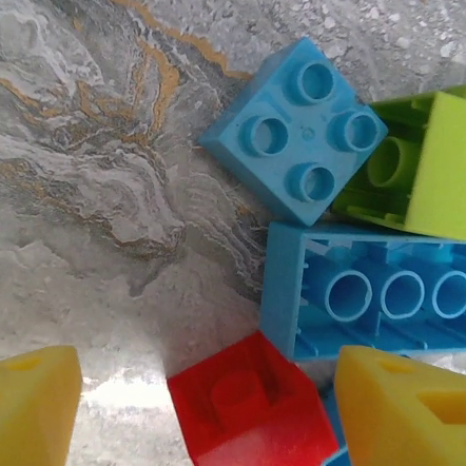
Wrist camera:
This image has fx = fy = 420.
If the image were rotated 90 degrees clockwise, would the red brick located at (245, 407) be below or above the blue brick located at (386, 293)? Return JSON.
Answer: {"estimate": "above"}
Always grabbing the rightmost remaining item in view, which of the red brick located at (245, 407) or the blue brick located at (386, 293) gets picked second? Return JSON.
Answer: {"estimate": "the red brick"}
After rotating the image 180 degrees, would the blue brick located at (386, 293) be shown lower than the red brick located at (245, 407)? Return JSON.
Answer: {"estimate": "yes"}
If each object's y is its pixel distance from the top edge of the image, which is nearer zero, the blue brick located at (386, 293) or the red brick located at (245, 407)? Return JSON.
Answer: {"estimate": "the blue brick"}
